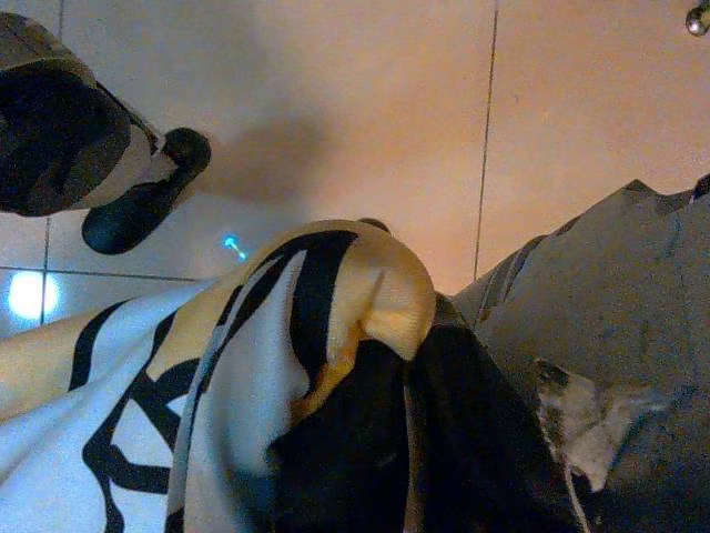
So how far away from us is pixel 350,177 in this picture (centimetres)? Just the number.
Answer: 58.4
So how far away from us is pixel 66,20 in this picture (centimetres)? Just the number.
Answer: 52.5
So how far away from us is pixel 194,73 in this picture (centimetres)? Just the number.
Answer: 54.8
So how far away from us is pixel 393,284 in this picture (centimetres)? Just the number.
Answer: 7.2
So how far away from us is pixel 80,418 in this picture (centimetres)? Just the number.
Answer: 10.3
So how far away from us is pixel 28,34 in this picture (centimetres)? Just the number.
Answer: 23.3
